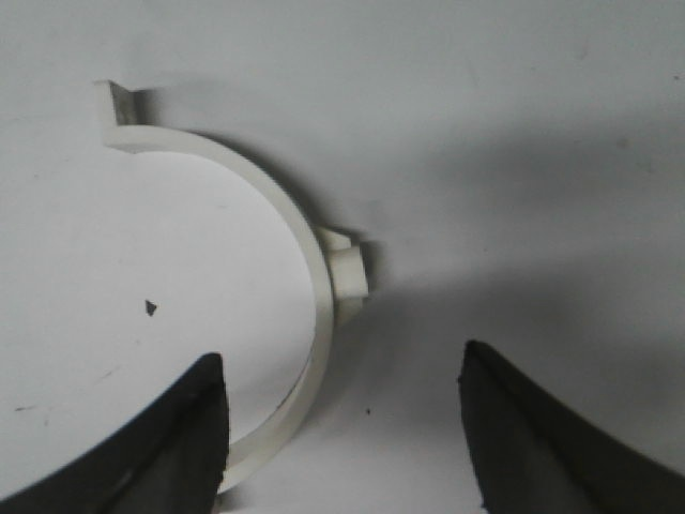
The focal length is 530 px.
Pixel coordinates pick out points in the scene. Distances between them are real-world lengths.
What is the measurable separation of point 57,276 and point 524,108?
0.572ft

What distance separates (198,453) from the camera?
9.2 cm

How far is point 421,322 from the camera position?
0.617 ft

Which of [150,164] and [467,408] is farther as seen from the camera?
[150,164]

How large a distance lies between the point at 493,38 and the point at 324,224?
0.088m

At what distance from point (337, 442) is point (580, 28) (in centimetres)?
16.9

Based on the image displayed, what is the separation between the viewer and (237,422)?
0.188 m

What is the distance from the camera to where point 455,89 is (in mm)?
186

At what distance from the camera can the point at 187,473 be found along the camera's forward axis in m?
0.087

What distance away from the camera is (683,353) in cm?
18.9

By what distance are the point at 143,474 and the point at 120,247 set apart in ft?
0.425

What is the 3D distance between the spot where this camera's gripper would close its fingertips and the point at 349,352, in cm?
7.2

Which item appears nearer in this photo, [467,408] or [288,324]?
[467,408]

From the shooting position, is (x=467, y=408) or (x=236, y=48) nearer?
(x=467, y=408)

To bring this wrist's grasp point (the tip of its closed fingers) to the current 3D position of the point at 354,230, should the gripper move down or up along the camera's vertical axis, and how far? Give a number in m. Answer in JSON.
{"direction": "up", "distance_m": 0.037}

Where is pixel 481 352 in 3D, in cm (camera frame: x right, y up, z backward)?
(2.9, -2.2, -10.8)

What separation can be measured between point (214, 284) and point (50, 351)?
0.062 meters

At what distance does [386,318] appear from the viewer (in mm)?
188

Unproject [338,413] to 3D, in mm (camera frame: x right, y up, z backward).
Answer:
(0, -60, -189)

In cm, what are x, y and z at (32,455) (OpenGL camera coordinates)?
(-10.8, -7.4, -18.8)

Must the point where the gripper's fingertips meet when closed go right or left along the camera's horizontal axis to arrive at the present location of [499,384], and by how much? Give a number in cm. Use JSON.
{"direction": "right", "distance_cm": 2.5}

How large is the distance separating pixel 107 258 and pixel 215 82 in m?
0.072

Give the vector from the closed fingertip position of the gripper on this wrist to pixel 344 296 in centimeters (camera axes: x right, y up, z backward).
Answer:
(-0.1, 1.5, -5.5)

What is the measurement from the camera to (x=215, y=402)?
101 mm

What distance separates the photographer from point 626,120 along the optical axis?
18.7 cm
